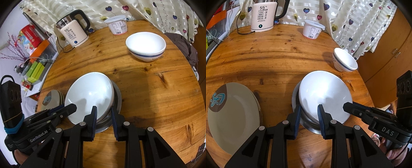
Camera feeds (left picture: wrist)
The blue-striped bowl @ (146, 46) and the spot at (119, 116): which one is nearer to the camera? The spot at (119, 116)
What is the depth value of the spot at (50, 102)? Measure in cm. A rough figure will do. Approximately 26 cm
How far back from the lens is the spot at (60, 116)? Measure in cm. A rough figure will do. Approximately 12 cm
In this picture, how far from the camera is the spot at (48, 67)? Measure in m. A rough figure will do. Approximately 0.56 m
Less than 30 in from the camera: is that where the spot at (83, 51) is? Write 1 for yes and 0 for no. 1
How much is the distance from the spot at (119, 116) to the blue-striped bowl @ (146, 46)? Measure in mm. Approximately 216 mm
